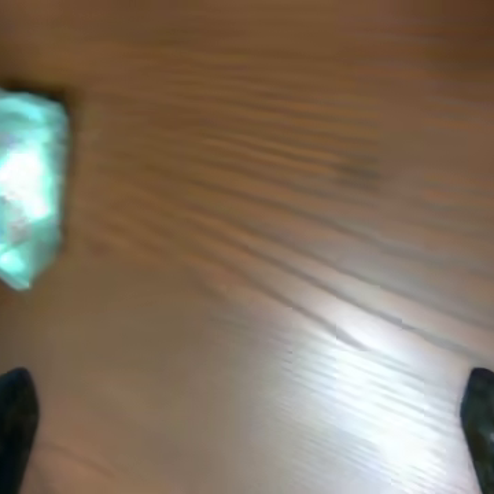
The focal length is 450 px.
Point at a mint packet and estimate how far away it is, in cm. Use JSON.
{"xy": [11, 166], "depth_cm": 29.4}
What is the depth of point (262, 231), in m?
0.234
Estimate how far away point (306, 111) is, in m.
0.209
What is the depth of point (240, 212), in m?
0.239
